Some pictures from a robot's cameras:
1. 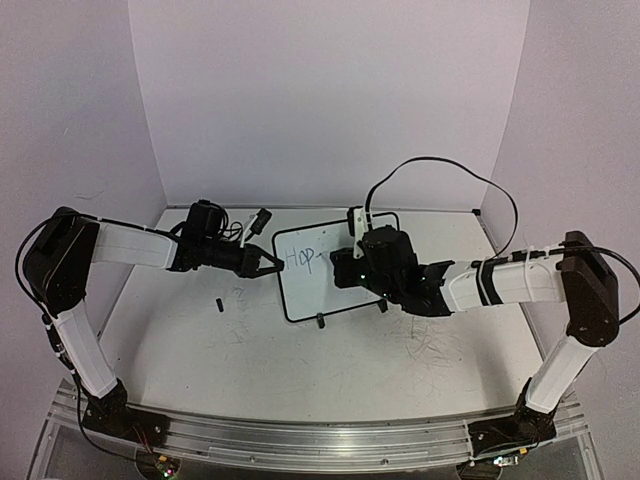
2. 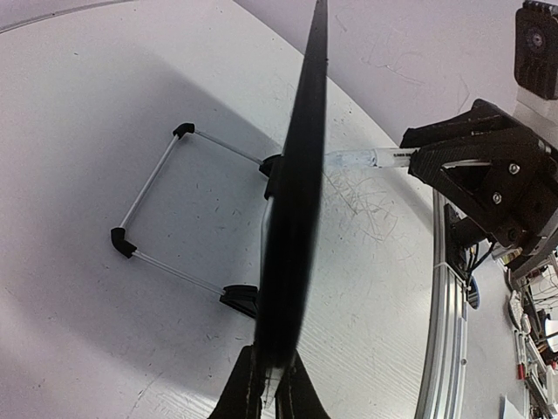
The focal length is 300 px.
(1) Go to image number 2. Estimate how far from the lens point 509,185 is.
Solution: 132mm
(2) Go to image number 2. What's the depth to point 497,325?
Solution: 528mm
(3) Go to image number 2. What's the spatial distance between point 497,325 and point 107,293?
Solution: 775mm
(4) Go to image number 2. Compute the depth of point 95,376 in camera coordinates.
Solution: 158mm
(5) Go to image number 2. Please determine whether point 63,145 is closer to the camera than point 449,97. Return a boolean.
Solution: true
